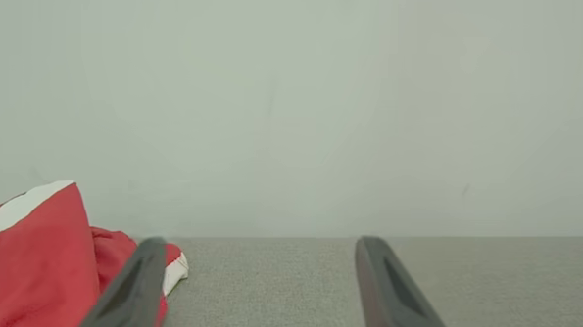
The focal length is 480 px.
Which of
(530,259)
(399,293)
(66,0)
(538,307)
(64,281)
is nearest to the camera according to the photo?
(399,293)

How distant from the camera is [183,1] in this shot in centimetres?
61.0

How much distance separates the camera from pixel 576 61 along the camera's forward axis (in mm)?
653

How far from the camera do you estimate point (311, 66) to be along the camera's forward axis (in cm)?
63.5

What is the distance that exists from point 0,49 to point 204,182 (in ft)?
1.02

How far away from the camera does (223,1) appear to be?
24.12 inches

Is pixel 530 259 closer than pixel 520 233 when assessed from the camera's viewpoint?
Yes

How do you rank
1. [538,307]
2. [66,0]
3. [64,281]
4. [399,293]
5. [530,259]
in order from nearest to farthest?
[399,293], [64,281], [538,307], [530,259], [66,0]

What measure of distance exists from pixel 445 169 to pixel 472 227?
0.10 metres

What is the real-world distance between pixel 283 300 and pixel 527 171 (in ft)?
1.53

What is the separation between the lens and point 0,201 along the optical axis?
0.65m

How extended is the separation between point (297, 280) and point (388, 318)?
32.7cm

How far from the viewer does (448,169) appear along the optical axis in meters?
0.68

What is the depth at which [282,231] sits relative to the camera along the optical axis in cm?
68.7

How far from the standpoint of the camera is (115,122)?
2.093 ft

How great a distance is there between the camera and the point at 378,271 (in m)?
0.10

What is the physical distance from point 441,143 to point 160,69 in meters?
0.38

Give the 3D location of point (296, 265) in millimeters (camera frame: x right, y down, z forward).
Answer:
(6, 94, 431)

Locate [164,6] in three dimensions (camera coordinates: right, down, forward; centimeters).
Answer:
(-15.6, -19.1, 61.0)

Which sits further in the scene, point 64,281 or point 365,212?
point 365,212

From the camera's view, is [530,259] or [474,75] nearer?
[530,259]

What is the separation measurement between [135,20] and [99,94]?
0.346ft

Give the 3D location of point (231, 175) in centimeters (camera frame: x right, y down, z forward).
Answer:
(-8.1, 1.8, 66.4)
